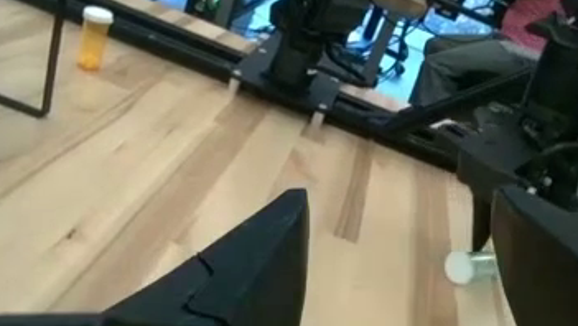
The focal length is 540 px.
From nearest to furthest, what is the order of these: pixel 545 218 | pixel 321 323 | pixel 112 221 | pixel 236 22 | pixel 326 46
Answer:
pixel 545 218
pixel 321 323
pixel 112 221
pixel 326 46
pixel 236 22

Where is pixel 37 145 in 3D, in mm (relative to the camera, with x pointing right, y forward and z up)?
(-193, 437, 15)

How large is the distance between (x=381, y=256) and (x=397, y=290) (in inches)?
1.54

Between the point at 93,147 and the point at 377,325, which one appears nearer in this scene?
the point at 377,325

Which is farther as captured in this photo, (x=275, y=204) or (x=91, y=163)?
(x=91, y=163)

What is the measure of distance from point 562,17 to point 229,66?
38.9 cm

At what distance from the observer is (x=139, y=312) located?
63 millimetres

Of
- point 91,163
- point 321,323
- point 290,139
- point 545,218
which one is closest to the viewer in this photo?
point 545,218

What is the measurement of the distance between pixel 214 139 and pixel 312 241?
154mm

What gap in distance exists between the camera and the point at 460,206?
1.892 feet

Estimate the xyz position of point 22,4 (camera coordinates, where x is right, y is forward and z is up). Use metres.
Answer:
(-0.316, 0.659, 0.191)

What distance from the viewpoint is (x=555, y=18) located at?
39.1 cm

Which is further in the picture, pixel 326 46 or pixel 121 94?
pixel 326 46

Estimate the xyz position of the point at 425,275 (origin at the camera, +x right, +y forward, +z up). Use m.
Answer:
(0.117, 0.451, -0.095)

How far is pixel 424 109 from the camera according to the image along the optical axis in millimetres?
626

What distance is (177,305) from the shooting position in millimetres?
65

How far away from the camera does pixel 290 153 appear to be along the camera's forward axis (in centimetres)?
55.5

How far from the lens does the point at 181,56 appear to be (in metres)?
0.655

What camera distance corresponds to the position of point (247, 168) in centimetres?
50.8

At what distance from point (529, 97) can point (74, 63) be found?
449mm

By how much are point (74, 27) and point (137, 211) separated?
1.119 ft

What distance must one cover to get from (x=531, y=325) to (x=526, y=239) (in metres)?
0.014

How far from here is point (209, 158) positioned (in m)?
0.501
